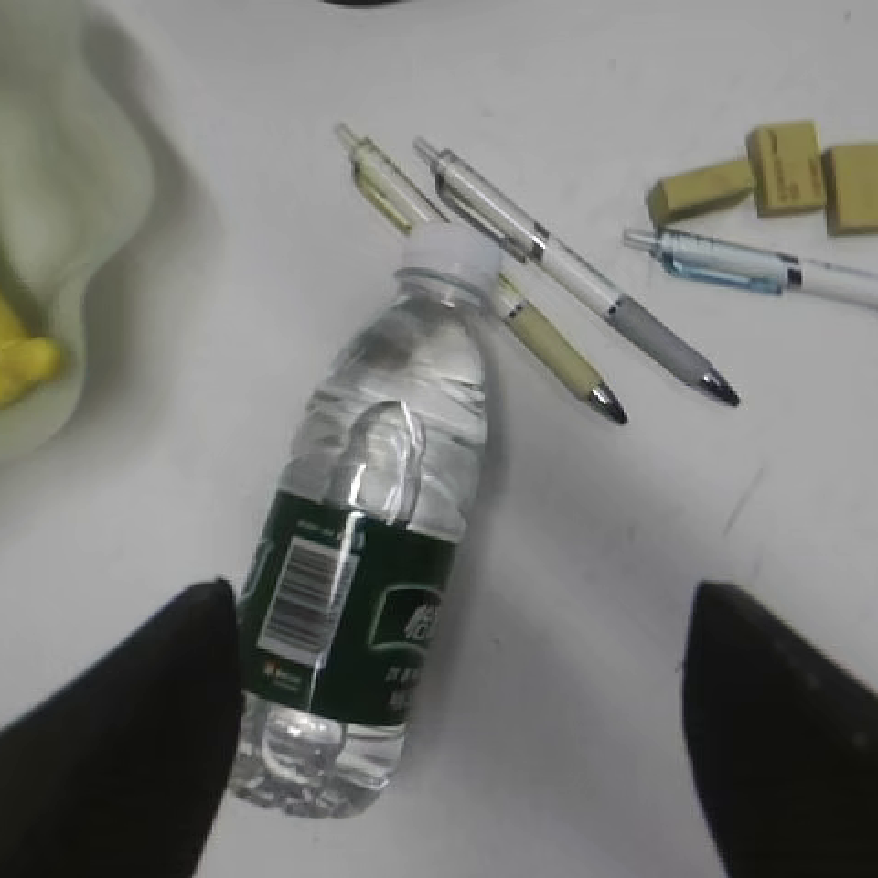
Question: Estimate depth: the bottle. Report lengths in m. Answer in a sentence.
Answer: The bottle has a depth from the camera of 0.249 meters.

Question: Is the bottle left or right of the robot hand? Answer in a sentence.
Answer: To bring the tool in line with the bottle, nudge it left.

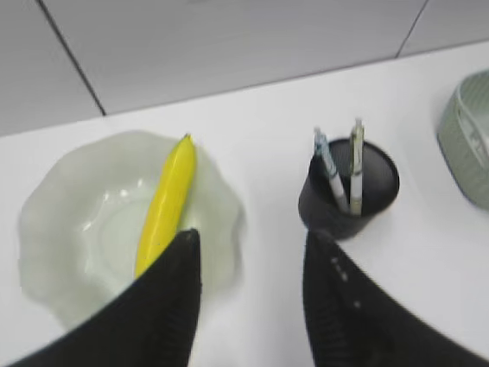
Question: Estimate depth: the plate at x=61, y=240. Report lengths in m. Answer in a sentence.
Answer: The plate has a depth from the camera of 0.445 meters.

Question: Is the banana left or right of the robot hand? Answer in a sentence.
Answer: To bring the tool in line with the banana, nudge it left.

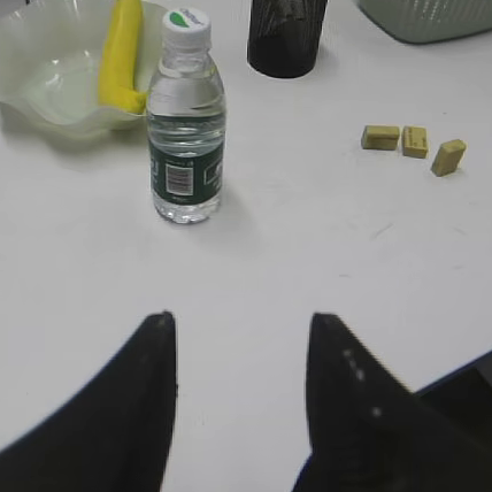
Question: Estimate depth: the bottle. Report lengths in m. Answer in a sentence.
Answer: The bottle has a depth from the camera of 0.397 meters.

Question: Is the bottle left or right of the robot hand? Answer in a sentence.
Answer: To bring the tool in line with the bottle, nudge it left.

